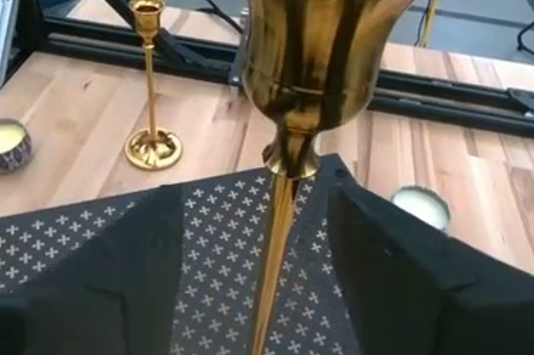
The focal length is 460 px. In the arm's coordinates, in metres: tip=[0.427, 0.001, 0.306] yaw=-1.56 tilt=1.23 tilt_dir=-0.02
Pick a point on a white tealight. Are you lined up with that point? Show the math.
White tealight: at (417, 201)
Spot straight below the gripper: (259, 198)
Gap right in the picture ≈ 0.217 m
Gap up in the picture ≈ 0.238 m
Picture right, in the arm's axes = (cos(yaw), sin(yaw)) = (cos(-1.56), sin(-1.56)) = (0.011, -1.000)
Picture up, in the arm's axes = (-sin(yaw), cos(yaw)) = (1.000, 0.011)
Move = gap right × picture right + gap up × picture up = 0.217 × (0.011, -1.000) + 0.238 × (1.000, 0.011) = (0.240, -0.214) m
Target = tip + move = (0.427, 0.001) + (0.240, -0.214) = (0.667, -0.213) m
Distance to move = √(0.240² + (-0.214)²) = 0.322 m
Lined up (within 0.02 m)? 0.322 ≥ 0.02, so no
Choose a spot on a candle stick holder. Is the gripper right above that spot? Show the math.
Candle stick holder: at (153, 149)
Spot straight below the gripper: (259, 198)
Gap right in the picture ≈ -0.063 m
Gap up in the picture ≈ 0.323 m
Picture right, in the arm's axes = (cos(yaw), sin(yaw)) = (cos(-1.56), sin(-1.56)) = (0.011, -1.000)
Picture up, in the arm's axes = (-sin(yaw), cos(yaw)) = (1.000, 0.011)
Move = gap right × picture right + gap up × picture up = -0.063 × (0.011, -1.000) + 0.323 × (1.000, 0.011) = (0.322, 0.067) m
Target = tip + move = (0.427, 0.001) + (0.322, 0.067) = (0.749, 0.068) m
Distance to move = √(0.322² + 0.067²) = 0.329 m
Lined up (within 0.02 m)? 0.329 ≥ 0.02, so no
